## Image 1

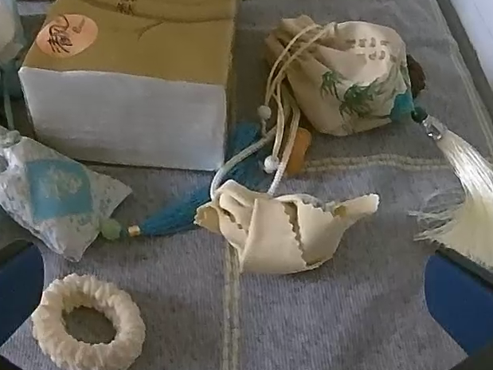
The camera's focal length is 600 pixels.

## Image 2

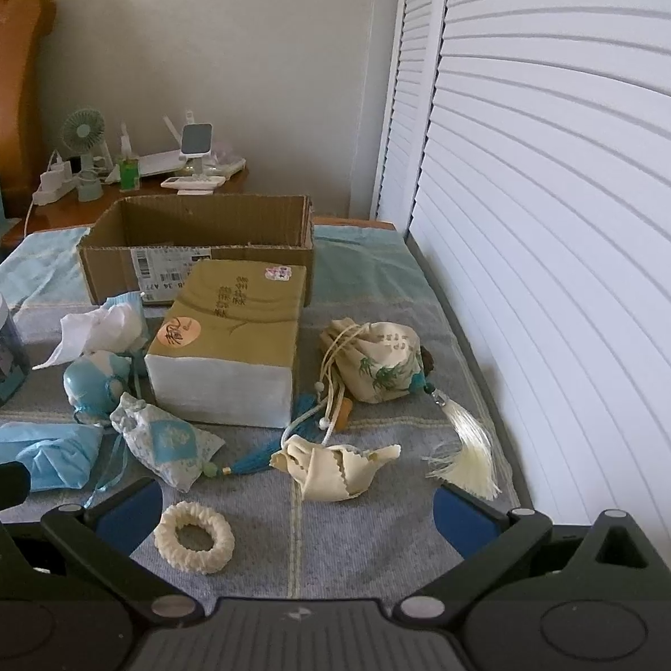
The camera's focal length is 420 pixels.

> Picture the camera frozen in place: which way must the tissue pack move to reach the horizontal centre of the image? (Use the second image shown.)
right
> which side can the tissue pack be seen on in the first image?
left
